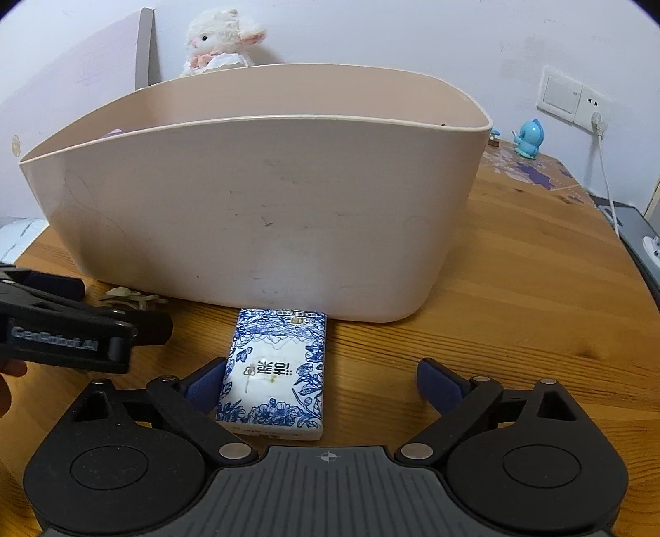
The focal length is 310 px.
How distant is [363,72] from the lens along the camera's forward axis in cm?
22.3

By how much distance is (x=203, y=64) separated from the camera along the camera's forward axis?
0.380 meters

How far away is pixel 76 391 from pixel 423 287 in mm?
215

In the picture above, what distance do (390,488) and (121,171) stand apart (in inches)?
5.52

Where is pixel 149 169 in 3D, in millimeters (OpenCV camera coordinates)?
(-71, -47, 99)

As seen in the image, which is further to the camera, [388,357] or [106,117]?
[106,117]

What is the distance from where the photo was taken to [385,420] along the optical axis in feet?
0.456

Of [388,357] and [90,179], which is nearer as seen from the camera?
[90,179]

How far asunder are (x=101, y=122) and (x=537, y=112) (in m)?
0.658

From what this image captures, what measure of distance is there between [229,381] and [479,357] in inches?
5.34

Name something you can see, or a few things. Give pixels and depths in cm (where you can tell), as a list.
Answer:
- beige hair clip [127, 298]: 16.6 cm
- white plush lamb [219, 46]: 36.2 cm
- large beige plastic bin [255, 215]: 11.3 cm
- small blue figurine [529, 139]: 38.7 cm
- blue-and-white floral tissue pack [274, 374]: 11.9 cm
- wall socket [592, 107]

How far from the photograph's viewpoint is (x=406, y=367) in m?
0.159

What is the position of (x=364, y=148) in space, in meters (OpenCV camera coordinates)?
(0.011, -0.044, 0.088)

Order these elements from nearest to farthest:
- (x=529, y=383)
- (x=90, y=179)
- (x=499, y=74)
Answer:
(x=90, y=179) < (x=529, y=383) < (x=499, y=74)

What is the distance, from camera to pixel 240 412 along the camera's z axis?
0.108 m

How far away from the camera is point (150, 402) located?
2.92 inches

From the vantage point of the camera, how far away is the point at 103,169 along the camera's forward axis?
100mm

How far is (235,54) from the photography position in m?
0.380
